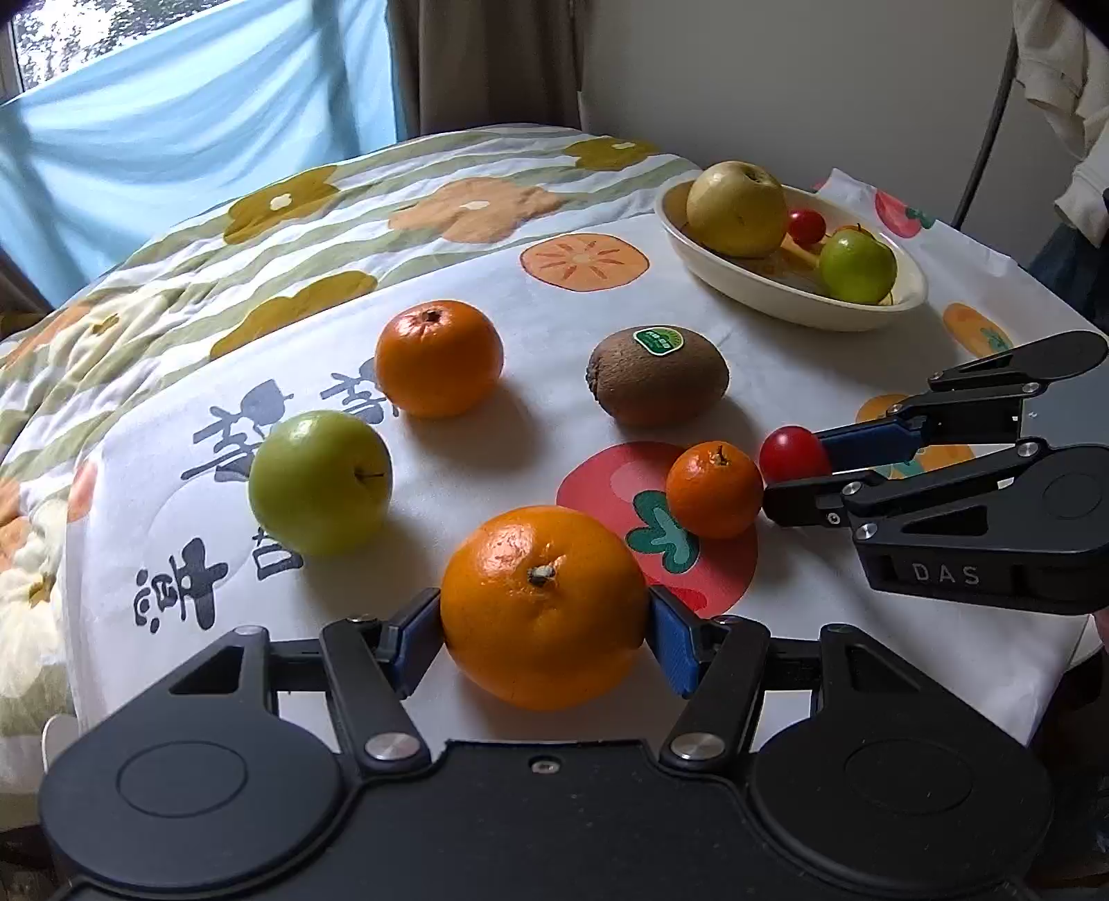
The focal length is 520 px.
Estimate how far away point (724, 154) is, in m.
0.962
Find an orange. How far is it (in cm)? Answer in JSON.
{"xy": [543, 605], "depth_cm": 12.1}
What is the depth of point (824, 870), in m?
0.037
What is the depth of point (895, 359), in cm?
25.9
